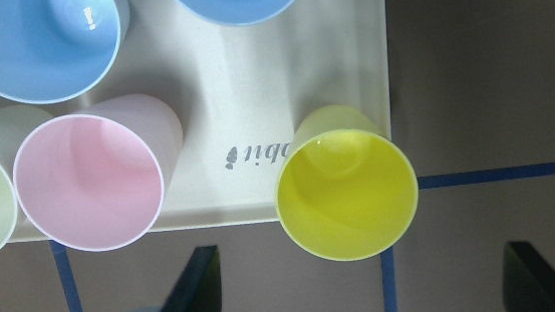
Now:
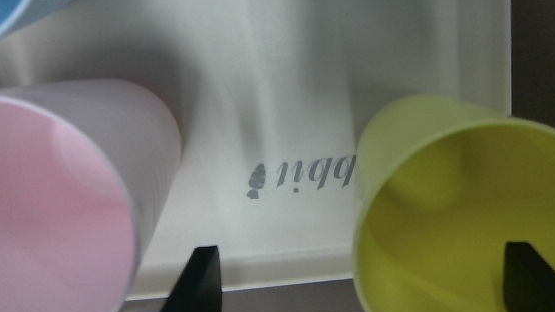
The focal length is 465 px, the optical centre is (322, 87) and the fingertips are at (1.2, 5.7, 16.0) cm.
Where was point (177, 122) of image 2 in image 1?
[180, 121]
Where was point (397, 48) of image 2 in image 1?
[320, 76]
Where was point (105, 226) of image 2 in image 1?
[138, 185]
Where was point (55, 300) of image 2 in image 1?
[113, 225]
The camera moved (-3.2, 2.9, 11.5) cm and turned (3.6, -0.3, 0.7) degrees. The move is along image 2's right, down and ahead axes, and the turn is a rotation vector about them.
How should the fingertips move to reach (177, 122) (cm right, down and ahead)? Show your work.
In image 1: (180, 121)
Lens distortion: small
With the camera's turn undone = (180, 121) rotated by (-3.6, 0.3, -0.7) degrees = (182, 152)
Parallax in y = 152 - 122 = 30 px
Pixels from centre = 152 - 87 = 65 px
Depth = (focal length * move down - pixels from centre * move ahead) / parallax = (465 * 2.9 - 65 * 11.5) / 30 = (1348.5 - 747.5) / 30 = 601 / 30 = 20.0 cm
Right of the camera = (x - centre x) * depth / focal length = (177 - 322) * 20.0 / 465 = -6.2 cm
Down from the camera = (y - centre y) * depth / focal length = (122 - 87) * 20.0 / 465 = 1.5 cm
From the fingertips = (right, down, depth) - fingertips = (-6.2, 1.5, 20.0) - (1.2, 5.7, 16.0) = (-7.4, -4.2, 4.0) cm
Between the fingers? no
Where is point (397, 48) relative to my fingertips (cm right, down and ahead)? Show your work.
In image 1: (320, 76)
Lens distortion: small
With the camera's turn undone = (320, 76) rotated by (-3.6, 0.3, -0.7) degrees = (322, 105)
Parallax in x = 322 - 397 = -75 px
Pixels from centre = 322 - 322 = 0 px
Depth = (focal length * move right - pixels from centre * move ahead) / parallax = (465 * (-3.2) - 0 * 11.5) / (-75) = (-1488 - 0) / (-75) = -1488 / (-75) = 19.8 cm
Right of the camera = (x - centre x) * depth / focal length = (397 - 322) * 19.8 / 465 = 3.2 cm
Down from the camera = (y - centre y) * depth / focal length = (48 - 87) * 19.8 / 465 = -1.7 cm
From the fingertips = (right, down, depth) - fingertips = (3.2, -1.7, 19.8) - (1.2, 5.7, 16.0) = (2.0, -7.4, 3.8) cm
Between the fingers? no
